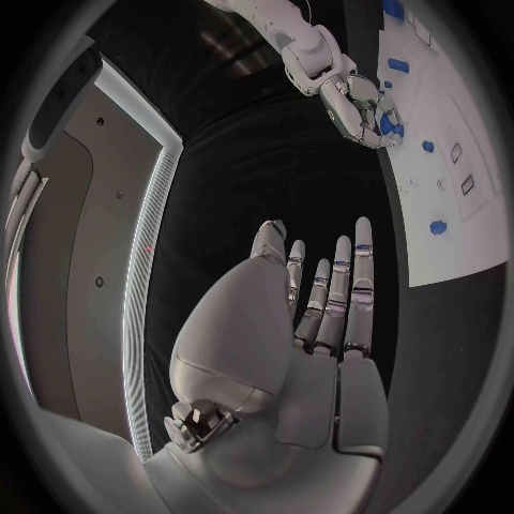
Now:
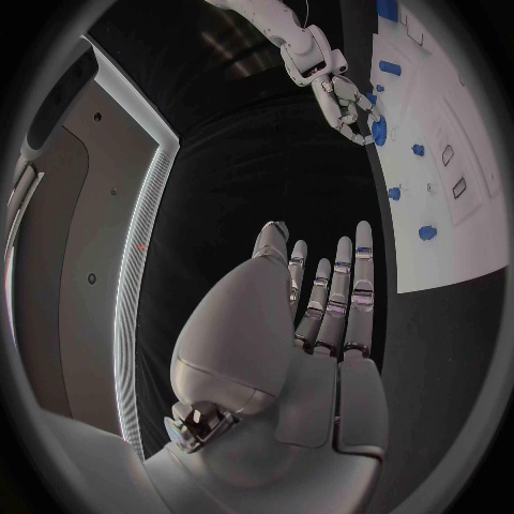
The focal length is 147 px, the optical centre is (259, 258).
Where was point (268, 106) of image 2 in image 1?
[271, 103]
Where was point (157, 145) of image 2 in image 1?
[161, 146]
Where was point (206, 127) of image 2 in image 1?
[209, 127]
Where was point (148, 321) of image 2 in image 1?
[156, 323]
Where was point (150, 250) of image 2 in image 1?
[157, 251]
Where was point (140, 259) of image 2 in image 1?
[147, 261]
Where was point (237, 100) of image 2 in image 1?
[240, 98]
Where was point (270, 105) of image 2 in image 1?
[273, 102]
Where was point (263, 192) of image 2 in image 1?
[271, 189]
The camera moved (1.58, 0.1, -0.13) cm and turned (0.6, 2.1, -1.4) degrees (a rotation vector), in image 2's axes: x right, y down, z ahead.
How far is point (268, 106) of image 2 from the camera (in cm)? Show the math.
In image 1: (271, 103)
Lens distortion: small
Without the rotation = (271, 103) rotated by (-0.6, -2.1, 1.4) degrees = (269, 107)
Parallax in x = 269 − 268 = 1 px, too small to triangulate
Estimated depth ≈ 86.2 cm
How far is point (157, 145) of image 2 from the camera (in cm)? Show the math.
In image 1: (161, 146)
Lens distortion: too large to triangulate
Estimated depth ≈ 109.6 cm
